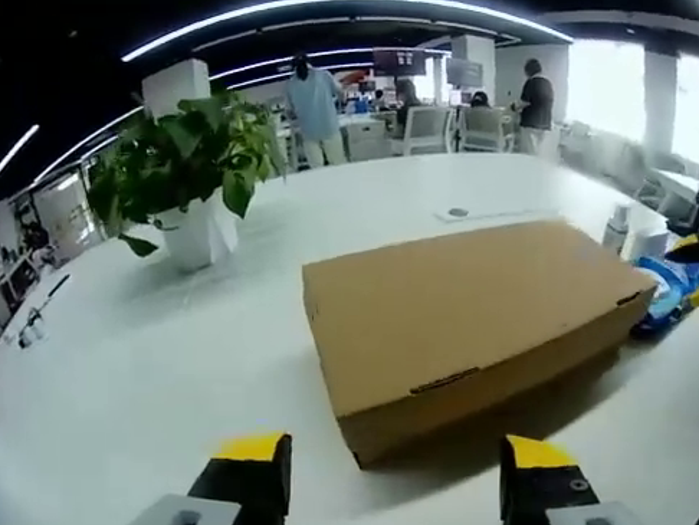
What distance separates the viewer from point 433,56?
5.021 metres

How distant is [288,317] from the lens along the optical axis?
1.170ft

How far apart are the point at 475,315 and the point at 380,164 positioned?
872 mm

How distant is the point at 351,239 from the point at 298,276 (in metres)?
0.123

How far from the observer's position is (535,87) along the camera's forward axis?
2382 millimetres

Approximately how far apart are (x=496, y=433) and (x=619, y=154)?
4935 millimetres

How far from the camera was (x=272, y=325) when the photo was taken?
346mm

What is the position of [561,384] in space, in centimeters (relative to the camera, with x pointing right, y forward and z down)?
(19.0, 20.9, 10.8)

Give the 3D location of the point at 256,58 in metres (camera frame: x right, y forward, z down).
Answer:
(-2.022, 4.918, -4.135)

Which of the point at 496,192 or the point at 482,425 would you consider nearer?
the point at 482,425

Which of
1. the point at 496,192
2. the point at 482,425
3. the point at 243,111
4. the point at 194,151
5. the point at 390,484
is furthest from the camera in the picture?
the point at 496,192

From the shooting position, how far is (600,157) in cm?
315.2

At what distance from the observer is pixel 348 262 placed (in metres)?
0.258

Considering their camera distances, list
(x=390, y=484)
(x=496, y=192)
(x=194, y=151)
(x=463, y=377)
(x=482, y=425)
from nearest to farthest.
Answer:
(x=463, y=377), (x=390, y=484), (x=482, y=425), (x=194, y=151), (x=496, y=192)

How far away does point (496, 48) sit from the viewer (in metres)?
4.520

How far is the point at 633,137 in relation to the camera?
2.583 m

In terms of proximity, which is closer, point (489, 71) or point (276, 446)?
point (276, 446)

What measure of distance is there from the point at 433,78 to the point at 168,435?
6.008 metres

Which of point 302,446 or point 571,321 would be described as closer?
point 571,321

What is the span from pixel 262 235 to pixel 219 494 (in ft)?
1.839

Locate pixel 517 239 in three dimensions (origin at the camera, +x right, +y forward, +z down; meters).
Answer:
(0.159, 0.260, -0.026)

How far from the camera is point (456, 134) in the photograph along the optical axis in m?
3.052

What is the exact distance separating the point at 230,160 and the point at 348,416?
1.485ft
